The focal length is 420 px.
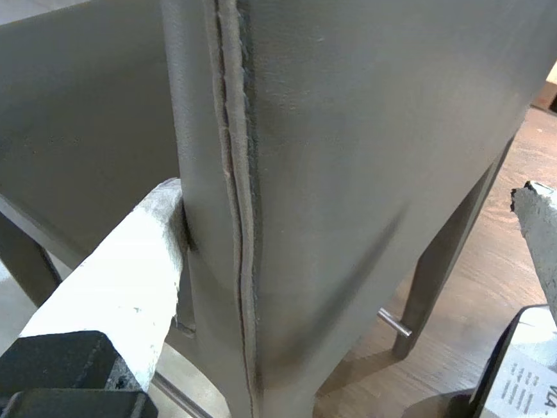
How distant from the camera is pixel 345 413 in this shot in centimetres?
70.2

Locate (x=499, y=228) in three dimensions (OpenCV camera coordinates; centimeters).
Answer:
(56.8, 5.0, 102.0)

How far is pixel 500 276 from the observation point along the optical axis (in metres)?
0.918

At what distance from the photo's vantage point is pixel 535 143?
1244 mm

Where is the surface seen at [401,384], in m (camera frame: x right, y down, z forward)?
(0.227, 0.323, 0.742)

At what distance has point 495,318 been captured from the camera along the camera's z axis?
2.767 feet

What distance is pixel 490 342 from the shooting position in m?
0.799

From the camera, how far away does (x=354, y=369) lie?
75.9cm

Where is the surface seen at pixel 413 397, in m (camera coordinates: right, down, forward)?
(0.245, 0.342, 0.728)

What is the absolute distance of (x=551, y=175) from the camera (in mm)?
1162

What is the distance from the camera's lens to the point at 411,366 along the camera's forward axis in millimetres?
766

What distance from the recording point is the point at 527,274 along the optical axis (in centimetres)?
92.3
